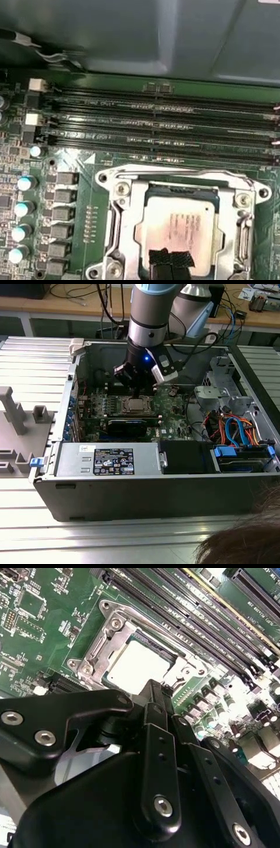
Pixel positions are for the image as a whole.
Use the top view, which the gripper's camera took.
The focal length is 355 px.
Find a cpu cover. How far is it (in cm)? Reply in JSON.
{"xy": [116, 218], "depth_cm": 20.3}
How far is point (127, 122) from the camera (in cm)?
21.2
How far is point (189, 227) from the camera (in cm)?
19.8
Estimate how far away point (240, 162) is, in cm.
20.7
